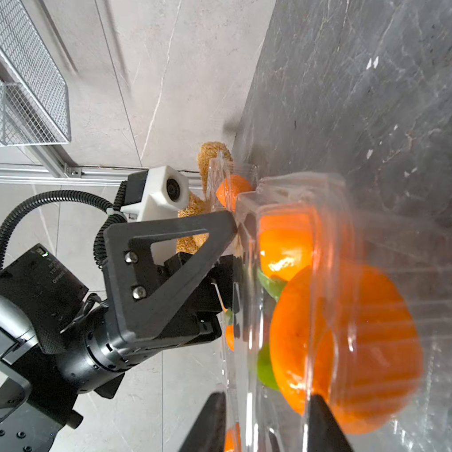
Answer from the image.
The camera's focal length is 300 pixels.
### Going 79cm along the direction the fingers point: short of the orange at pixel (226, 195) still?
nope

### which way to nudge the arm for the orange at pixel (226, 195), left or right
left

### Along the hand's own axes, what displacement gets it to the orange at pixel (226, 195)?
left 6.0cm / down 4.5cm / forward 32.3cm

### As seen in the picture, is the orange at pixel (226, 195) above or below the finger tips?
above

